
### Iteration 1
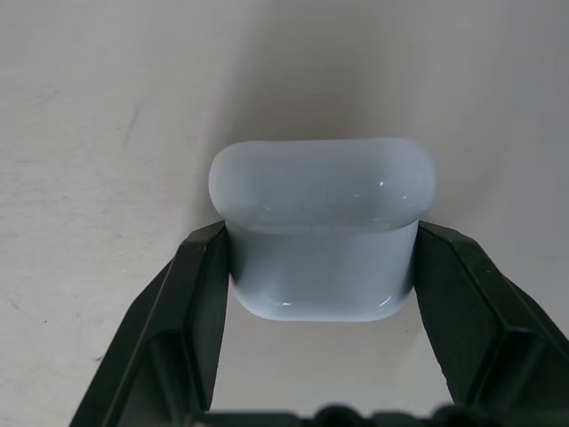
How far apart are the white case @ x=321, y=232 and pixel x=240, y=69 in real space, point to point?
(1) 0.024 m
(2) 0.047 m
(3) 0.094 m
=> (2) 0.047 m
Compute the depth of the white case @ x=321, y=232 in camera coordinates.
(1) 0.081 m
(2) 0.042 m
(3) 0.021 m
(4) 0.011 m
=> (1) 0.081 m
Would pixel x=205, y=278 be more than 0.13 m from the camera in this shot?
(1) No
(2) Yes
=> (1) No

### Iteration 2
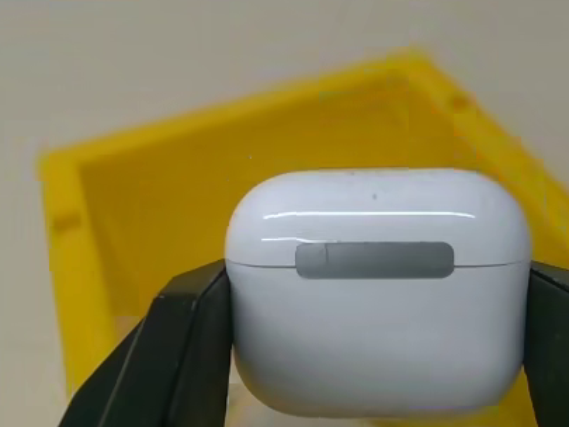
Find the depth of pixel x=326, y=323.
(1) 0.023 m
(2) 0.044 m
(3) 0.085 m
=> (3) 0.085 m
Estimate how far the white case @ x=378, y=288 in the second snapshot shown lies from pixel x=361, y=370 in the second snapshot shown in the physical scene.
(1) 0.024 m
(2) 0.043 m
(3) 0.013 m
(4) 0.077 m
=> (3) 0.013 m
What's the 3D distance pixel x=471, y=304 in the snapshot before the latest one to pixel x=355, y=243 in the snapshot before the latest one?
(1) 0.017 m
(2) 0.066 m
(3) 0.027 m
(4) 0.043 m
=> (3) 0.027 m
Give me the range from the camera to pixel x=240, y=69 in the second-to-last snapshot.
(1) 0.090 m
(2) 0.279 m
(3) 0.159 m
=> (1) 0.090 m
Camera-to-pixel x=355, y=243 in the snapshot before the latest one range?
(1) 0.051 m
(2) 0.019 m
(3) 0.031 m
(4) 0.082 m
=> (4) 0.082 m
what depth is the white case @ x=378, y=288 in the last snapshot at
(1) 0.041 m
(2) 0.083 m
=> (2) 0.083 m
